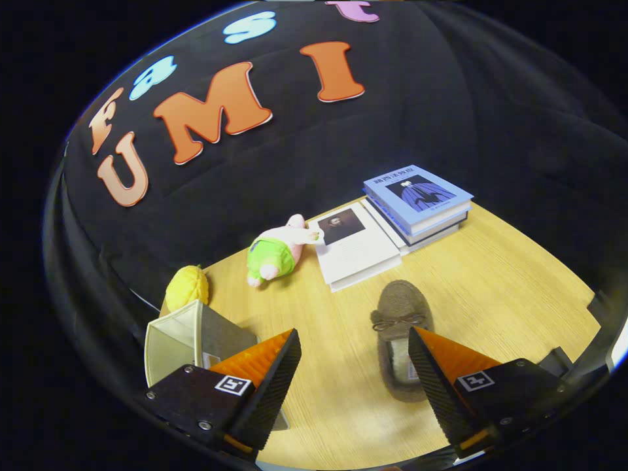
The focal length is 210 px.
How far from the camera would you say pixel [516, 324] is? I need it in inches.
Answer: 7.4
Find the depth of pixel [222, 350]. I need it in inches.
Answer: 10.3
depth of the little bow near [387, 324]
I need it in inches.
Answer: 9.6
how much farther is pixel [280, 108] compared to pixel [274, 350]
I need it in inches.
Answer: 17.6
